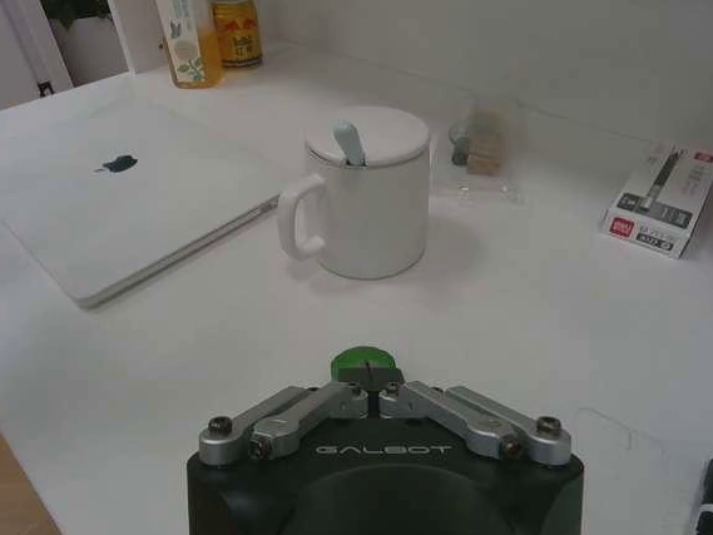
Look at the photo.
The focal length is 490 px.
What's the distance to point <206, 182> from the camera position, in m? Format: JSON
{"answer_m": 0.446}
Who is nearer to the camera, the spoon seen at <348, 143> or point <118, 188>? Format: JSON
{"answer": "spoon seen at <348, 143>"}
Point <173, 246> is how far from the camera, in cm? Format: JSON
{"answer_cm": 37.6}
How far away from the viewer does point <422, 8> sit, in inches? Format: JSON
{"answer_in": 23.9}
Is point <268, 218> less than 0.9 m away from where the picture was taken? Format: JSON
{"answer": true}
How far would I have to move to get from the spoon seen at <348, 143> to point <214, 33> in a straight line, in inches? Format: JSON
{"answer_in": 17.7}
